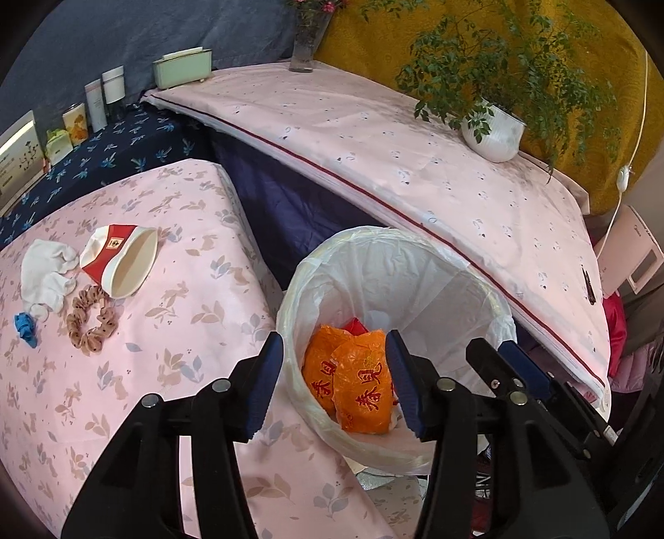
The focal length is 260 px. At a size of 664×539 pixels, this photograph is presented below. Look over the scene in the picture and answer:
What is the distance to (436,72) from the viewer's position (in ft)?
1.20

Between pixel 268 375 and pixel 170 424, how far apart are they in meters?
0.05

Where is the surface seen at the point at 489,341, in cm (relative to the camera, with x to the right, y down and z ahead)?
(17.7, 8.2, 24.2)

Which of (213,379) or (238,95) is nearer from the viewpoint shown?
(213,379)

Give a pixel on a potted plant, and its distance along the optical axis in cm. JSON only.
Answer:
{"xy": [494, 133], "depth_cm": 43.9}

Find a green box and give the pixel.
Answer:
[183,66]

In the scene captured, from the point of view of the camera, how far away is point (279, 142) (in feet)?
1.16

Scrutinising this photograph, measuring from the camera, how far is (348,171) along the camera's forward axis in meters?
0.32

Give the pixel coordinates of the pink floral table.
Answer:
(104, 398)

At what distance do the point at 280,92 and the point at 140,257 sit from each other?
55.1 cm

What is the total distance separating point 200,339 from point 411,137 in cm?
50.7

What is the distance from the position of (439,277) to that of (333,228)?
35.8cm

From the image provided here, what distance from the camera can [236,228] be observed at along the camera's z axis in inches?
11.34

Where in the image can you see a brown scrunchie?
[89, 321]

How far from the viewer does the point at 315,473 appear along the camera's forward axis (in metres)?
0.14

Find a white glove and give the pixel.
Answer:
[46,276]

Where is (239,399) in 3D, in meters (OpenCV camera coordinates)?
(-0.032, 0.044, 0.074)

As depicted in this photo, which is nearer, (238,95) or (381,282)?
(381,282)

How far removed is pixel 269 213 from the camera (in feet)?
2.35

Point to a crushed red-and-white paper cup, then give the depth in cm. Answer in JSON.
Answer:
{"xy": [120, 259], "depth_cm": 17.5}

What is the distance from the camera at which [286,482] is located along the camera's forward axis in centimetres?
13.8

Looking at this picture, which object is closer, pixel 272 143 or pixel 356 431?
pixel 356 431

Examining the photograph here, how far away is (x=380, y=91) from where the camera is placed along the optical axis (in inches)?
28.25
